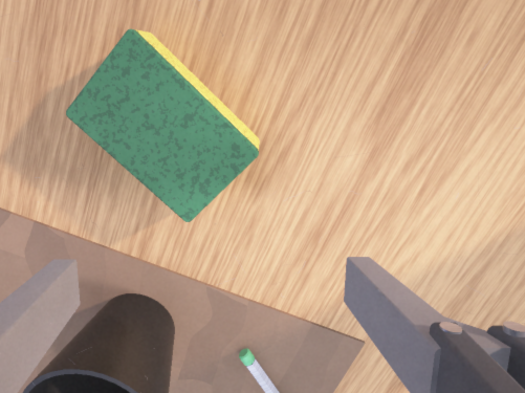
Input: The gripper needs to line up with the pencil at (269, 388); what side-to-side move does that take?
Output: 0.043m right.
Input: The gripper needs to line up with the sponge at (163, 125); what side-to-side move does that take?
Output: 0.025m left.
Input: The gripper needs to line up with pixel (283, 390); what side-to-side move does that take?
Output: 0.055m right.
